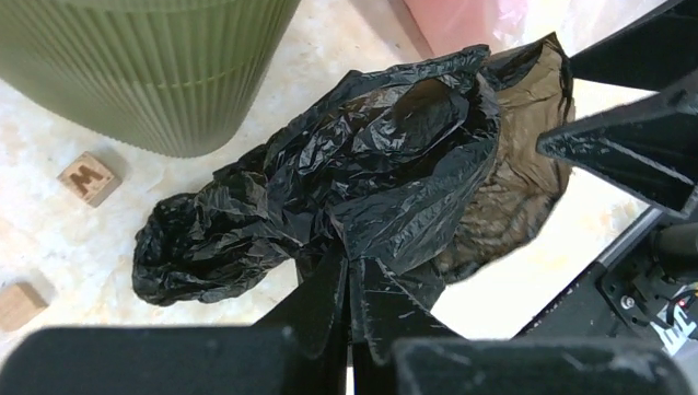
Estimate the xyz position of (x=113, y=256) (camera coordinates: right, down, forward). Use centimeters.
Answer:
(-19.1, 4.8, 38.3)

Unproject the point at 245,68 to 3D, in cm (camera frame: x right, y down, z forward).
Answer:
(-5.3, -6.6, 24.2)

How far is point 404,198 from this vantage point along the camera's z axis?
138 millimetres

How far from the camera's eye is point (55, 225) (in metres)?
0.375

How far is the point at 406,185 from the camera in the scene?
0.141 meters

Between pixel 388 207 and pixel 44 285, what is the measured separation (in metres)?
0.346

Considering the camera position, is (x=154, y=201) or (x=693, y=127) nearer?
(x=693, y=127)

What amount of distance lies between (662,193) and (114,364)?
10.40 inches

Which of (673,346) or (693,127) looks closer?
(693,127)

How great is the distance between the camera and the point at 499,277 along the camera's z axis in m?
0.471

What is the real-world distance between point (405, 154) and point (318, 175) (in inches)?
1.11

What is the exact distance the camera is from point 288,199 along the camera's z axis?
143 mm

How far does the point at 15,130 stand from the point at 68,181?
74mm

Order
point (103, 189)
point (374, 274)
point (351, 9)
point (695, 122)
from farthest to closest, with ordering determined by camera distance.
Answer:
point (351, 9)
point (103, 189)
point (695, 122)
point (374, 274)

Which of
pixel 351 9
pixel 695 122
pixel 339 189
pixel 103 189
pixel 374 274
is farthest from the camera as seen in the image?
pixel 351 9

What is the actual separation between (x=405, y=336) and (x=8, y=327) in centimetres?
36.9

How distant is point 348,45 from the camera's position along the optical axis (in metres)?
0.467

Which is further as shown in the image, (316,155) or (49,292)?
(49,292)

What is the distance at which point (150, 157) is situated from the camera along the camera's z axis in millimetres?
402

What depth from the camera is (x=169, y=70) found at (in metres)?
0.197

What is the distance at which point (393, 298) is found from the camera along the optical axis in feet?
0.310

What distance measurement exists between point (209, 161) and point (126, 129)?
0.323 ft

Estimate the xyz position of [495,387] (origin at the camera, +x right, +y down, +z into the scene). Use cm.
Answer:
(1.0, 1.3, 3.2)
